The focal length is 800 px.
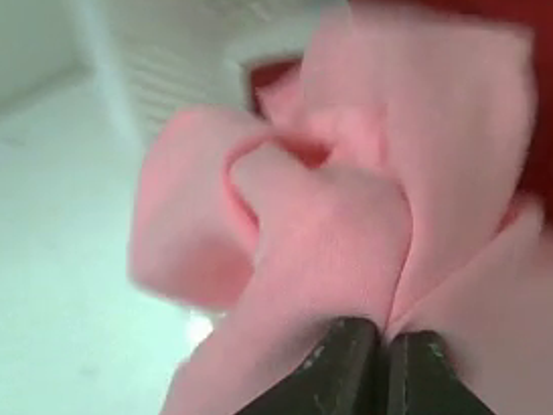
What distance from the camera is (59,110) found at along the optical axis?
557 millimetres

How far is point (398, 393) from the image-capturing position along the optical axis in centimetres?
10.1

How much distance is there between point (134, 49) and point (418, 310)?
35.4 centimetres

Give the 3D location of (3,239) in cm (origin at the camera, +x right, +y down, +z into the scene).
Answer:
(-17.5, 2.2, 55.2)

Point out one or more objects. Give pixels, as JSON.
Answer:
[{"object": "pink t-shirt", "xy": [377, 183]}]

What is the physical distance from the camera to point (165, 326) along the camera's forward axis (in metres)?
0.506

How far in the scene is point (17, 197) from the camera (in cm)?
55.5

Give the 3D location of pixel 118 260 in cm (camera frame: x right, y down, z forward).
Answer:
(-9.8, 3.4, 52.5)

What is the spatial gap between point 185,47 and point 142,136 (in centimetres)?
8.5

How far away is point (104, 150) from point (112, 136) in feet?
0.035

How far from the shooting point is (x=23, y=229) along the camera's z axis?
0.549 meters

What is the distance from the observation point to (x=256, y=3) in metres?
0.500

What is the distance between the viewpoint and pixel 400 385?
10.4 cm

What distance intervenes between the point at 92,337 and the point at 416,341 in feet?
1.387

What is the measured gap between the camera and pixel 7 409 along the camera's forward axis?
527 mm
